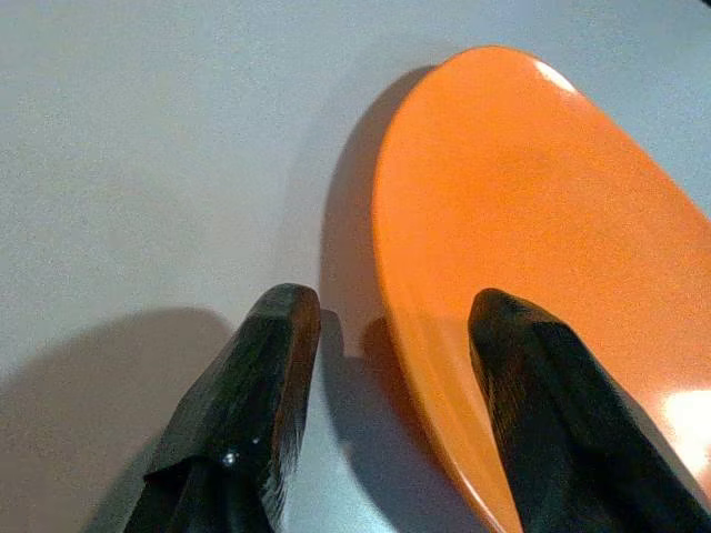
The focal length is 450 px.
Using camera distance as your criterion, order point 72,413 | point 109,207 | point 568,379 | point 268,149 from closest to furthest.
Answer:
1. point 568,379
2. point 72,413
3. point 109,207
4. point 268,149

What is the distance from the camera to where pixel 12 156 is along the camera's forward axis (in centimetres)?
11.0

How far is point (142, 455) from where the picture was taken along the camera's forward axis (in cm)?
9.3

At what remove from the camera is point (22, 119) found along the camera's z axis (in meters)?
0.116

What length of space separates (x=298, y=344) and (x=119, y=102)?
0.099 m

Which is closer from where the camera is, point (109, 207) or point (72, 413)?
point (72, 413)

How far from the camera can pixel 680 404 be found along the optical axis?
0.173 meters

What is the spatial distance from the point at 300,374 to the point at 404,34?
180 mm

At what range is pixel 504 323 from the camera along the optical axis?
83 mm

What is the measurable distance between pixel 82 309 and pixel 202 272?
1.09 inches

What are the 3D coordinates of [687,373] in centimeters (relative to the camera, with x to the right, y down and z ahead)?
(13.3, 4.3, 18.0)

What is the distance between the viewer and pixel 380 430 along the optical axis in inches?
4.34

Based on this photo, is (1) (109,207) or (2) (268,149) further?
(2) (268,149)

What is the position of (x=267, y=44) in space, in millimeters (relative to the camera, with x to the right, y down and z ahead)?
(-33, -82, 166)

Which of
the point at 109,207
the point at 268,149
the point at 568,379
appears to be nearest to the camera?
the point at 568,379

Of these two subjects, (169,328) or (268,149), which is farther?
(268,149)

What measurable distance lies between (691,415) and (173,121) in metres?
0.210

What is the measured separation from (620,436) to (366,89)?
152mm

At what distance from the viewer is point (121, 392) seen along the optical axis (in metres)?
0.097

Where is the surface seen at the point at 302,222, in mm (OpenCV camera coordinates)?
(-16, -13, 134)

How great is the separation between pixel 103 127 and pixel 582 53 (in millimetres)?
290

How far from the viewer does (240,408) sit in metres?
0.063

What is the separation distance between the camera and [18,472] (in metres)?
0.084
